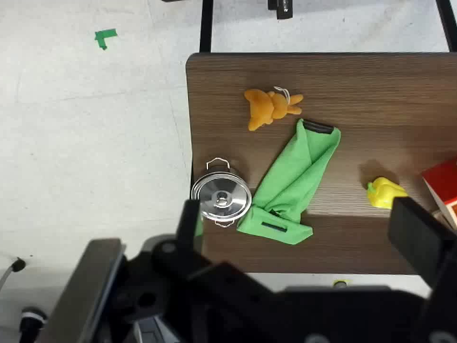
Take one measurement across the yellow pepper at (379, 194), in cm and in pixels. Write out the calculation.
True size ≈ 5.1 cm
Endpoints: (370, 202), (395, 184)
Size in the image = sqrt((395 - 370)^2 + (202 - 184)^2) = 31 px
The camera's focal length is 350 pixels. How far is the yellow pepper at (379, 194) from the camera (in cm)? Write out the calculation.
Distance = focal length * true size / size in the image = 350 * 5.1 / 31 = 57.6 cm
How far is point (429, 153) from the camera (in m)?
0.57
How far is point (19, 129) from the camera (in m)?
1.36
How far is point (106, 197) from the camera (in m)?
1.53
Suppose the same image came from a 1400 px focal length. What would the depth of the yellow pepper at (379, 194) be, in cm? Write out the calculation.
Distance = focal length * true size / size in the image = 1400 * 5.1 / 31 = 230.3 cm
